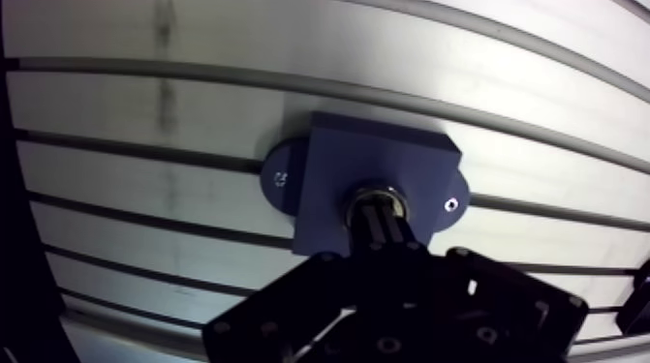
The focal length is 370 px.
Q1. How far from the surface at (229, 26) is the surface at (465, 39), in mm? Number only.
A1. 118

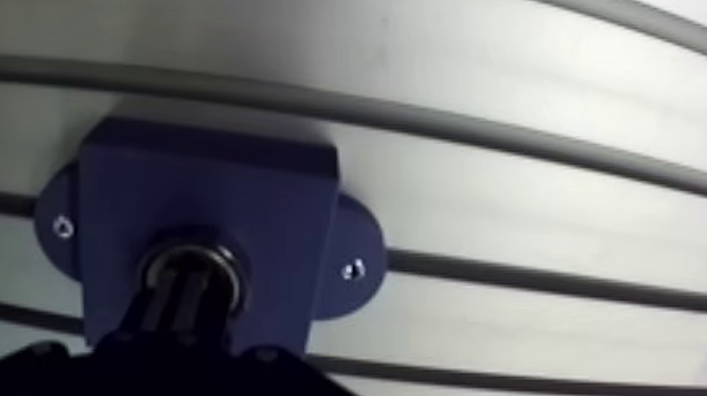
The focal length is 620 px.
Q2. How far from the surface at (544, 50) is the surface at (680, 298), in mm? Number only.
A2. 126

